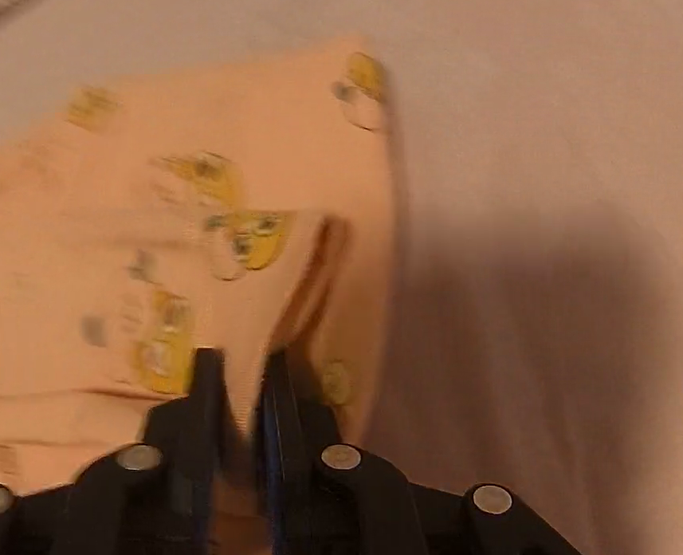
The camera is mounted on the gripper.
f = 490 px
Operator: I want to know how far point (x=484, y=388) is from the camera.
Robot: About 5 inches.
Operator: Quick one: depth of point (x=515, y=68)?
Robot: About 6 inches.
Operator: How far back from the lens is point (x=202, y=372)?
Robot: About 4 inches.
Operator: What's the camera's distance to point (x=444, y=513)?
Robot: About 3 inches.
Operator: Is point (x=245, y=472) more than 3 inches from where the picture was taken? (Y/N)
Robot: Y.
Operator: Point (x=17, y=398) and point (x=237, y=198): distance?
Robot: About 4 inches.
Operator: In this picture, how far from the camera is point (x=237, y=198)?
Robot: About 6 inches.
